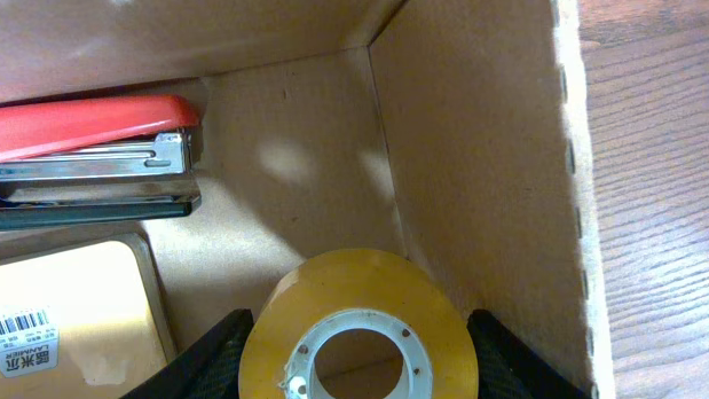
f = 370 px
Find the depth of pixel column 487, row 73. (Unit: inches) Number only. 2.7
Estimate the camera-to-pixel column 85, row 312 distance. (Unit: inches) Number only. 4.8
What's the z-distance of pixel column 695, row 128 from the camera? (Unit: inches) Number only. 6.9
